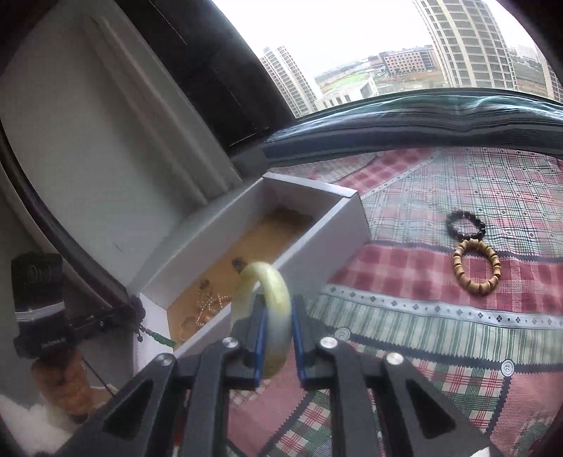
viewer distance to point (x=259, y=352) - 7.3 centimetres
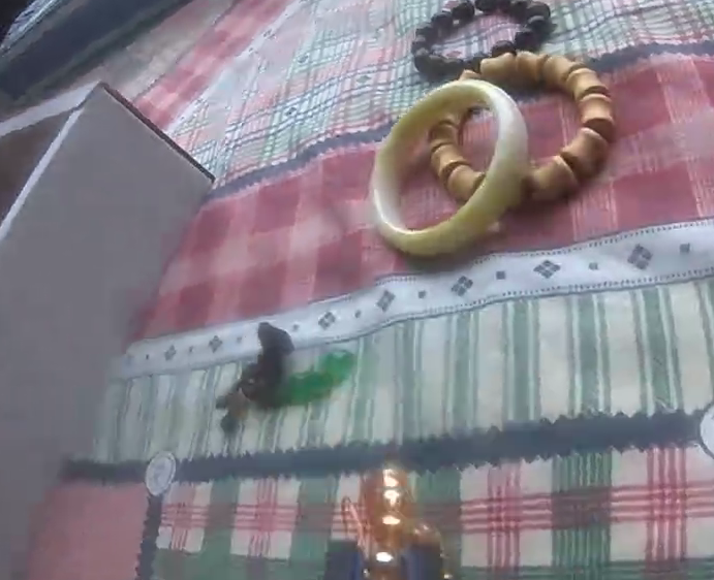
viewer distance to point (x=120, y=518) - 28.5 centimetres
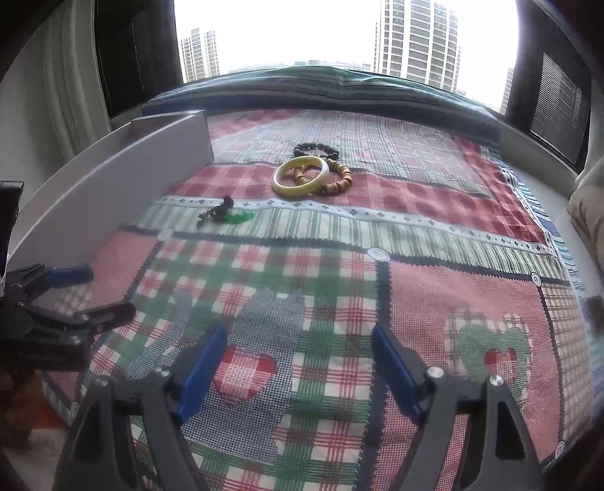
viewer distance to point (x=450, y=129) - 48.1 centimetres
